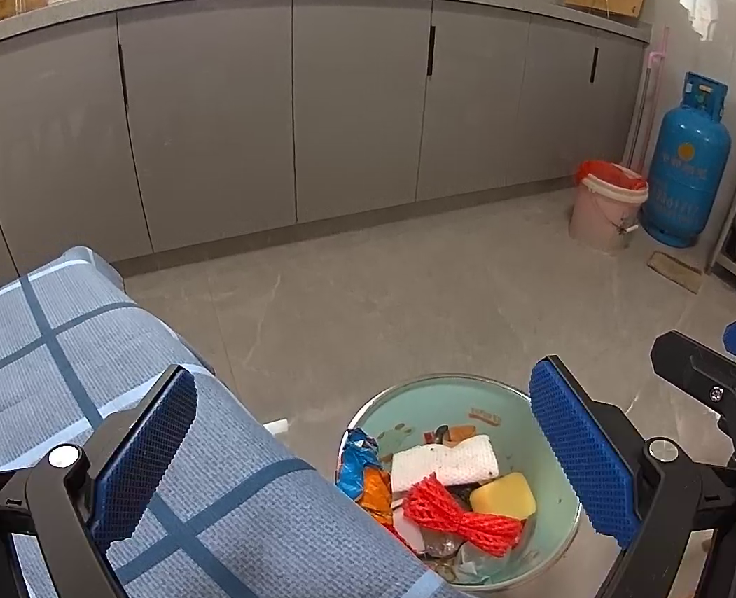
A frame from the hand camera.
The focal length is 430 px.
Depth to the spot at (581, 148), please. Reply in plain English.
From the viewpoint of this photo, the spot at (581, 148) is 1.605m away.

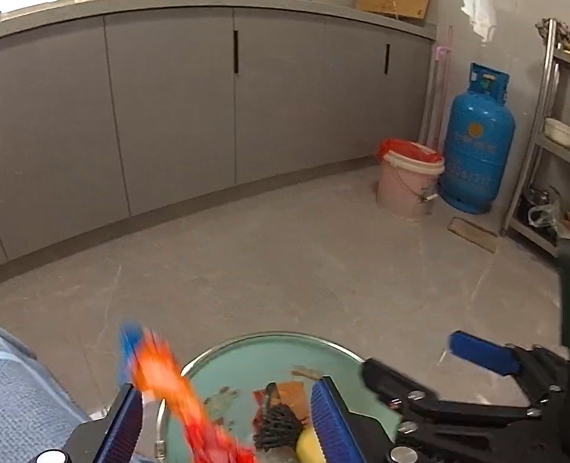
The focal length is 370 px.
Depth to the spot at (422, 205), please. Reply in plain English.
From the viewpoint of this photo, the spot at (422, 205) is 1.404m away.

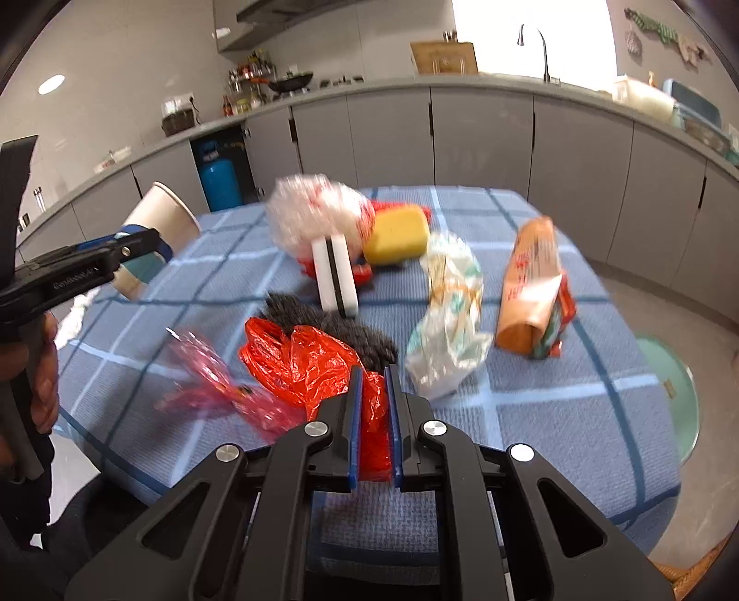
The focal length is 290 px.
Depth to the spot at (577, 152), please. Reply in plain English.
From the viewpoint of this photo, the spot at (577, 152) is 0.759m away.

